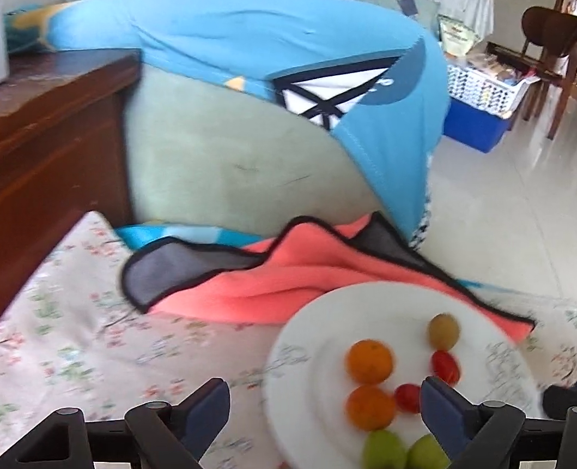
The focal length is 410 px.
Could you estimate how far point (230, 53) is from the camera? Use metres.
0.336m.
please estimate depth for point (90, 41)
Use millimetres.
361mm.
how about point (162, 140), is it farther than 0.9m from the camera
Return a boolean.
False
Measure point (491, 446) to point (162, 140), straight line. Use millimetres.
405mm.
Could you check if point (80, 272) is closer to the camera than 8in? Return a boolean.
False
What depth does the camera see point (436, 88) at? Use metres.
0.320m.
